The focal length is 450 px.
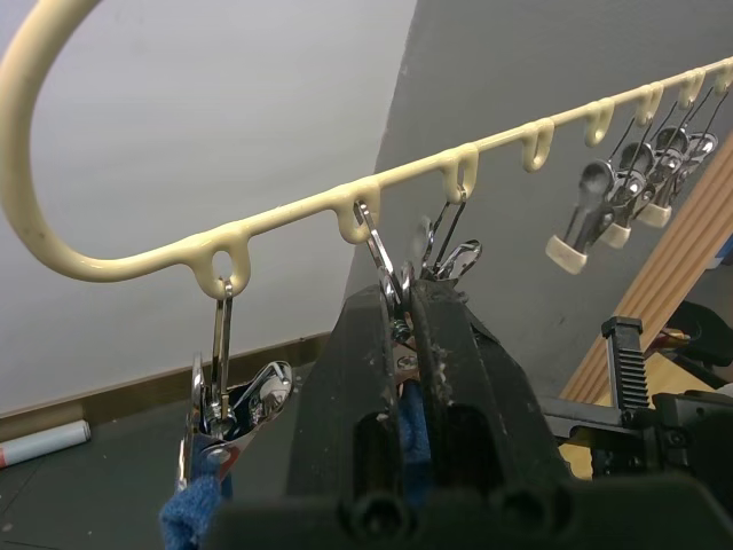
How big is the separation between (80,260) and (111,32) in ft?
2.17

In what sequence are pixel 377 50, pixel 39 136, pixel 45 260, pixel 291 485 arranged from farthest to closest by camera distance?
pixel 377 50 → pixel 39 136 → pixel 45 260 → pixel 291 485

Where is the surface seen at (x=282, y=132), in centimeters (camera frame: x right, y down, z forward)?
(-16.2, -25.7, 83.6)

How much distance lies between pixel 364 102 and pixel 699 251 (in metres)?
0.67

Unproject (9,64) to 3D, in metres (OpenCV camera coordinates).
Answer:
(-0.062, -0.036, 0.077)

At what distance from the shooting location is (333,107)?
0.87 meters

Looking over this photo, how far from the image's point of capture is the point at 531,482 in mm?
57

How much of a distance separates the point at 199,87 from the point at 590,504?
791mm

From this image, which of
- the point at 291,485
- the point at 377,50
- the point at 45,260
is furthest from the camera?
the point at 377,50

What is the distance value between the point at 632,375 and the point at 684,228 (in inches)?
10.72

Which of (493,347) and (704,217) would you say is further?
(704,217)

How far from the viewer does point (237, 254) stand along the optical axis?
118mm

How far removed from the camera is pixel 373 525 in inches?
1.90

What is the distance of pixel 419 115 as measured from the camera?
0.90m

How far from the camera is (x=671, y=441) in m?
0.17

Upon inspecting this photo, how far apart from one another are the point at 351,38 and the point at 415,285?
83.2 cm

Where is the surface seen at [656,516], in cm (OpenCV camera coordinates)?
(2.9, 2.4, 4.4)

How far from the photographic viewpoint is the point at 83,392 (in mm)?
898

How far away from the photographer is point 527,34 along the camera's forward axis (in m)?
0.71

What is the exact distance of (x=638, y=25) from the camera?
1.975ft

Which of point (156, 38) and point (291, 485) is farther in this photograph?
point (156, 38)

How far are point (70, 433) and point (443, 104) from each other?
0.97 m
